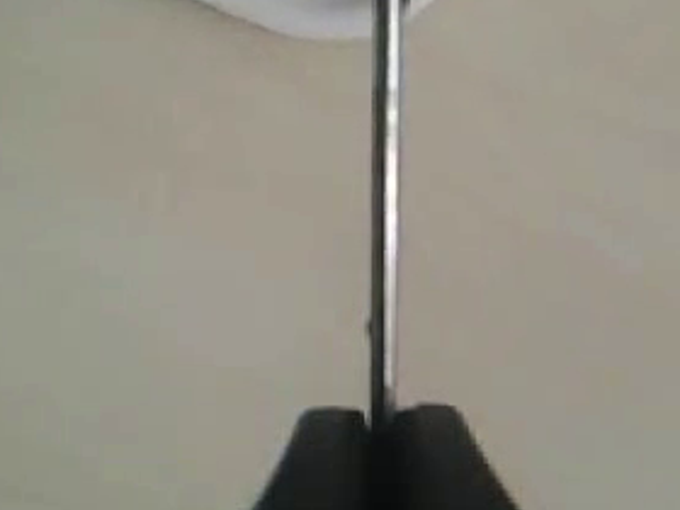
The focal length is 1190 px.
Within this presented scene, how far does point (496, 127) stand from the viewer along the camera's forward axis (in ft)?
0.86

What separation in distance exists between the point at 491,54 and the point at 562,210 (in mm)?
38

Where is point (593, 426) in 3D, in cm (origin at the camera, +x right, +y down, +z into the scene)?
(5.6, 3.8, 26.7)

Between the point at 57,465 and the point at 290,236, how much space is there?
0.07 m

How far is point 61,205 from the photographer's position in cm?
27.3

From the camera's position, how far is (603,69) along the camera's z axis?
260 millimetres

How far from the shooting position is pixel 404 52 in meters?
0.26

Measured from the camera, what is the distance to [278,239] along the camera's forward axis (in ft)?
0.88

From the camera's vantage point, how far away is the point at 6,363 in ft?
0.91

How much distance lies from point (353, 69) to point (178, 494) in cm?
10.4

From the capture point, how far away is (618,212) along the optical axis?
0.859 ft

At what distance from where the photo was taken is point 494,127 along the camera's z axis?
26.3 centimetres

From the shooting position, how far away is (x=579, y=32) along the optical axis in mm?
260

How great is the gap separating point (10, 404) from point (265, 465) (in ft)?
0.20

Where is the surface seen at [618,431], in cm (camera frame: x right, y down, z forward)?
(6.1, 3.9, 26.6)

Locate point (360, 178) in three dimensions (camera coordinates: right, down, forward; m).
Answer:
(0.005, -0.017, 0.266)

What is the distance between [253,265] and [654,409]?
94mm

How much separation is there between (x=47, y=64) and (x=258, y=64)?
48mm
